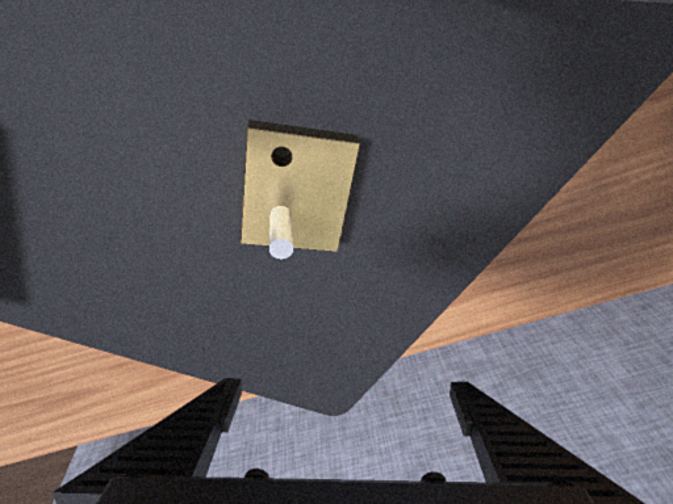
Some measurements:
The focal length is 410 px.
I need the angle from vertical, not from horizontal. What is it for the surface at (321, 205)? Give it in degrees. 90°.
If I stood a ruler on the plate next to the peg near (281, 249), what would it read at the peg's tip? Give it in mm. 35 millimeters.
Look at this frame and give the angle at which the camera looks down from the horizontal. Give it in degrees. 56°.
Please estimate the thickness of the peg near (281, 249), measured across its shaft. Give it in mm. 12 millimeters.
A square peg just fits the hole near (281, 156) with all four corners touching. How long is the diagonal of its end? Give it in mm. 11 millimeters.
